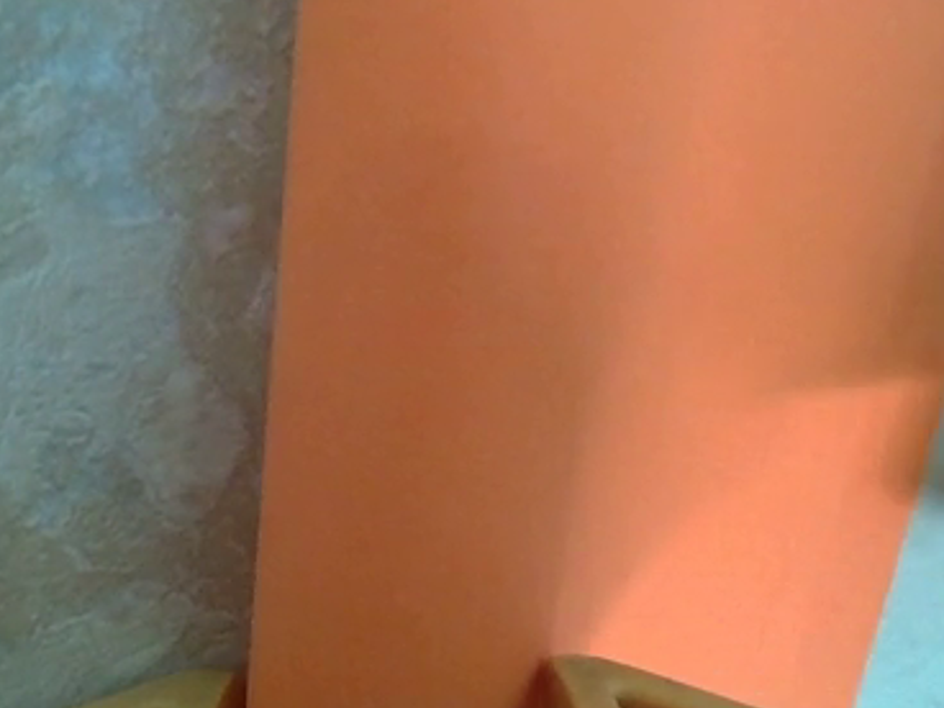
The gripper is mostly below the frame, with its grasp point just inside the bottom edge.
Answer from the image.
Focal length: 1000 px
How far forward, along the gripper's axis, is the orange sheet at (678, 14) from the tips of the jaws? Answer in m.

0.015

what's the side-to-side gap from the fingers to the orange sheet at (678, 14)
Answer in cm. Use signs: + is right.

+2.4

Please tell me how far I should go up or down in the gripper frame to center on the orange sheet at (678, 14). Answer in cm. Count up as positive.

+6.0

